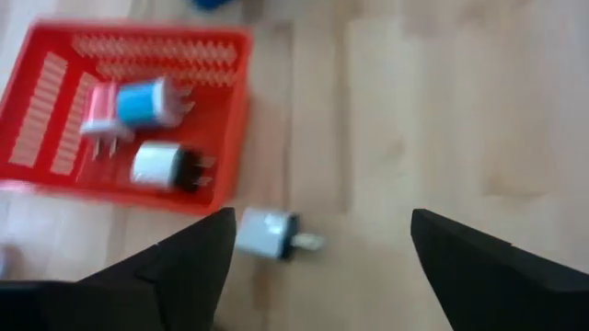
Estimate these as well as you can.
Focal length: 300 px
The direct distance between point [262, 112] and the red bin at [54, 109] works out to 155mm.
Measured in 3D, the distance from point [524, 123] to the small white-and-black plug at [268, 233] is 199mm.
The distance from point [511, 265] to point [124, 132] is 239mm.
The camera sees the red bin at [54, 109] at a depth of 221mm.
